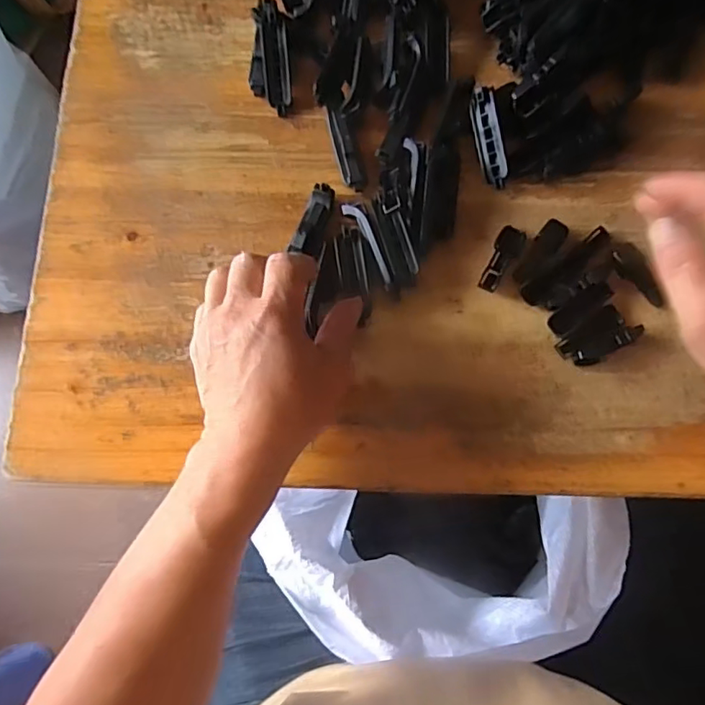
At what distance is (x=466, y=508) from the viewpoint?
70.5 cm

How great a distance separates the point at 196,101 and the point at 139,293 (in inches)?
6.17

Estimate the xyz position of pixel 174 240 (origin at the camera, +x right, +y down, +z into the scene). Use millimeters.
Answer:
(-127, -80, 412)

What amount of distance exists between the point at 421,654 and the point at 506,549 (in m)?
0.278

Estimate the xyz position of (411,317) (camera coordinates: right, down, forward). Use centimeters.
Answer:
(4.2, -2.4, 39.2)

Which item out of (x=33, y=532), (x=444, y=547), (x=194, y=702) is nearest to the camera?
(x=194, y=702)

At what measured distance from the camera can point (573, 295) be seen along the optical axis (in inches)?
14.87

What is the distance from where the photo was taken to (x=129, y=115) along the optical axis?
17.19 inches

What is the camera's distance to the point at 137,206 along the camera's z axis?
418 mm

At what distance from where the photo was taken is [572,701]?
32.4cm

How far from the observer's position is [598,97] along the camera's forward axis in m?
0.410

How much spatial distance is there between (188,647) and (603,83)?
46.8 centimetres

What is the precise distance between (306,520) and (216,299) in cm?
23.1

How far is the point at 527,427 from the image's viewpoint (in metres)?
0.368

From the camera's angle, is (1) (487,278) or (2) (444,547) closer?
(1) (487,278)

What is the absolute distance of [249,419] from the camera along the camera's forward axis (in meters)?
0.297

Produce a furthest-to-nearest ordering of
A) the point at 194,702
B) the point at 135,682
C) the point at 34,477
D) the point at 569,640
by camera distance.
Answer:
the point at 569,640 > the point at 34,477 > the point at 194,702 > the point at 135,682

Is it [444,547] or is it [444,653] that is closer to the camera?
[444,653]

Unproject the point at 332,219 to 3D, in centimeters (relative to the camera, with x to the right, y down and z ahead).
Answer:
(-1.3, -9.4, 39.7)

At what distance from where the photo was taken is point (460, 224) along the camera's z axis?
0.407 m

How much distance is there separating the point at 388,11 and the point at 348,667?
1.679ft

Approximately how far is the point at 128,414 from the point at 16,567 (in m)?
1.033
